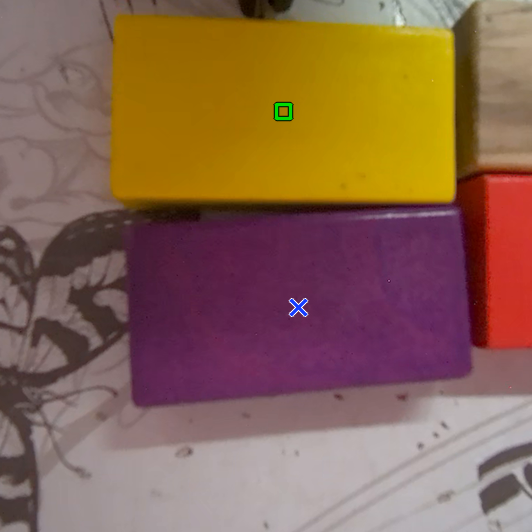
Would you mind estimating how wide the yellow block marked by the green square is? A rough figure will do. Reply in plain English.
Around 3cm, I'd say.

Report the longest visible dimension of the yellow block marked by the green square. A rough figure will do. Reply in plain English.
6cm.

